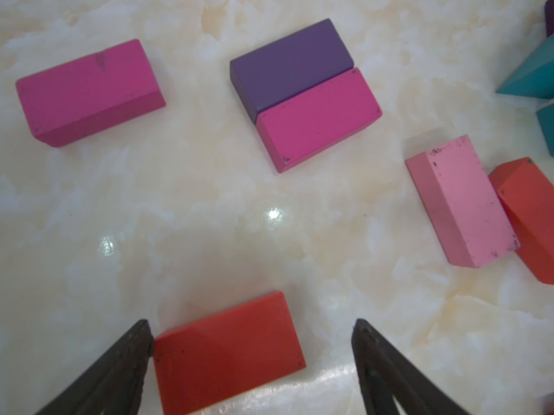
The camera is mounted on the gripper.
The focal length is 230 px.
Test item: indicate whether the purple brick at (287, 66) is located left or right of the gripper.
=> Confirmed: right.
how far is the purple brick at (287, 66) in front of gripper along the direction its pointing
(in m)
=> Something like 0.073 meters.
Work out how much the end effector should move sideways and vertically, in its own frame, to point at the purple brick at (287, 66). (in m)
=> The alignment correction needed for the purple brick at (287, 66) in the end effector's frame is 0.018 meters right and 0.092 meters up.
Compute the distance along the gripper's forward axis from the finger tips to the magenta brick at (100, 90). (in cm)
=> 5.8 centimeters ahead.
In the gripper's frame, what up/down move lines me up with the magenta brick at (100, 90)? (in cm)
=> The up/down move of the end effector in its own frame that lines it up with the magenta brick at (100, 90) is 8.3 centimeters up.
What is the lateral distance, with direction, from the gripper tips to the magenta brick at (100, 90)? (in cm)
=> 7.2 centimeters left to line up with the magenta brick at (100, 90).
